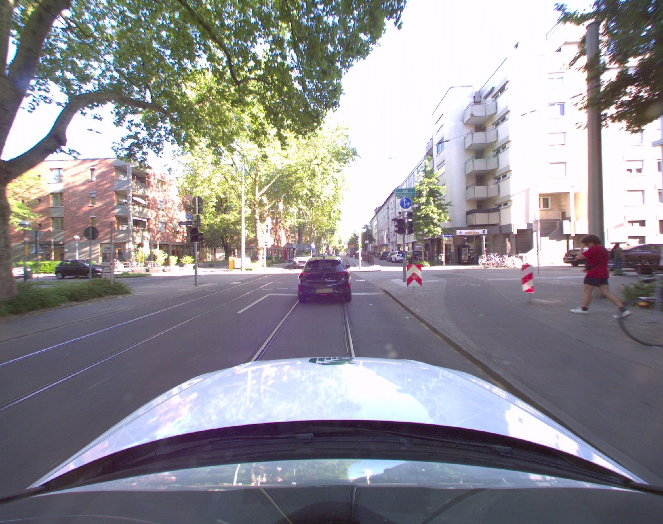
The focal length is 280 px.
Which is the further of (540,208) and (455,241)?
(455,241)

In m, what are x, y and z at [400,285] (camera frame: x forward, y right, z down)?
(11.86, 2.93, 1.01)

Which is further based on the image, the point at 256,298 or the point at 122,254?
the point at 122,254

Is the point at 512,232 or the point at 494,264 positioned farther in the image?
the point at 512,232

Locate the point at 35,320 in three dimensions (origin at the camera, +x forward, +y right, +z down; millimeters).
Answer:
(7072, -7677, 1494)

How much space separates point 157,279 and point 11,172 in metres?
13.6

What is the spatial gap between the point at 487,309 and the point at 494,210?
81.4 feet

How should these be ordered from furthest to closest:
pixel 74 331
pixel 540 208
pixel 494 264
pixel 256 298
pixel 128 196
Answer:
pixel 128 196 → pixel 540 208 → pixel 494 264 → pixel 256 298 → pixel 74 331

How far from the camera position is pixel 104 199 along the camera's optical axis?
3303 centimetres

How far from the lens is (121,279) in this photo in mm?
11615

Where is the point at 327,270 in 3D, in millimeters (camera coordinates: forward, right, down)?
(8229, -113, 258)

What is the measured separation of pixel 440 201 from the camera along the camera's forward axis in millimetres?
26941

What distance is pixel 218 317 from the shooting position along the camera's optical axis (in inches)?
270

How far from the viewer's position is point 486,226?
2742 centimetres

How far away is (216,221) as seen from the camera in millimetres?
44403

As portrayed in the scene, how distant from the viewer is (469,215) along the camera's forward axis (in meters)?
28.6

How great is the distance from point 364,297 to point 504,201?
78.7 feet

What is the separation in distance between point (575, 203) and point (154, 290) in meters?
33.2

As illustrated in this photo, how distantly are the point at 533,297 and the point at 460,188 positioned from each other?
960 inches

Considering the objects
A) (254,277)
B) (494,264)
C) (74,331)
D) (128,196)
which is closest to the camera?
(74,331)

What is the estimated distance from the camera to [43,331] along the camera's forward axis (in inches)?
240

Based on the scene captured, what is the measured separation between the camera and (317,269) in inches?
323

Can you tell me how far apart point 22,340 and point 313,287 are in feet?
20.8
